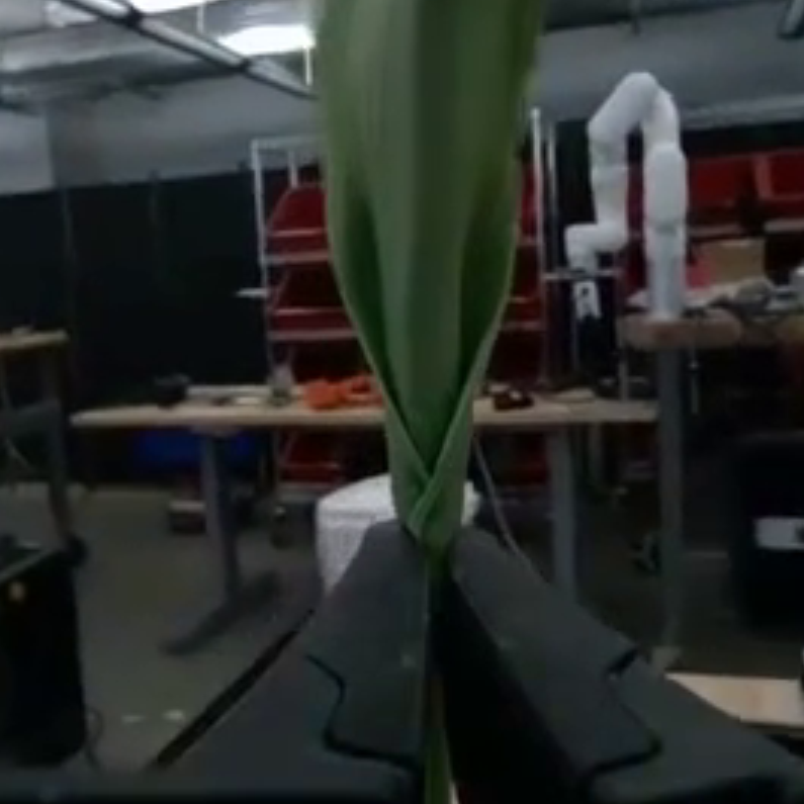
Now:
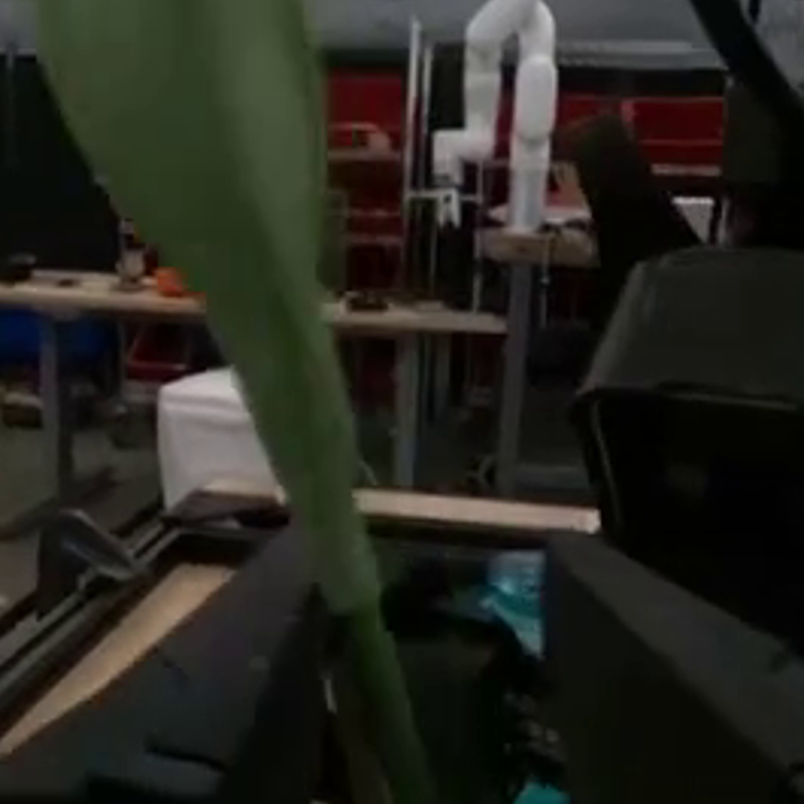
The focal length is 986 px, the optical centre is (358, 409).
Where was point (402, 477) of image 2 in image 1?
[562, 564]
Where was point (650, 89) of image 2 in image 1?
[786, 140]
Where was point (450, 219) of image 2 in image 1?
[590, 312]
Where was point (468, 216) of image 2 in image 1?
[607, 305]
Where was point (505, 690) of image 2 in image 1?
moved
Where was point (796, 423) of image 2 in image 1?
moved
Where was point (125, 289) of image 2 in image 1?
[277, 404]
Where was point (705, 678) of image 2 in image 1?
on the gripper
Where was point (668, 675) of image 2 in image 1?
on the gripper
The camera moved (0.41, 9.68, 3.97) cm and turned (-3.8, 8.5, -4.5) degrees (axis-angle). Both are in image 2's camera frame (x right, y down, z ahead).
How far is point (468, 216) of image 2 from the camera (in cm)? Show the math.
Same point in image 1: (607, 305)
Lens distortion: small
Without the rotation = (607, 305) rotated by (3.8, -8.5, 4.5) degrees = (467, 256)
Disparity in y = 256 - 216 = 40 px
Pixels from centre = 256 - 409 = -153 px
Depth = (focal length * move down - pixels from centre * move ahead) / disparity = (986 * 9.68 - (-153) * 3.97) / 40 = (9544.48 - (-607.41)) / 40 = 10151.89 / 40 = 253.8 cm
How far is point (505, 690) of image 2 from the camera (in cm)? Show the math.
Same point in image 1: it moved, so can't triangulate
Estimated depth: about 18.5 cm
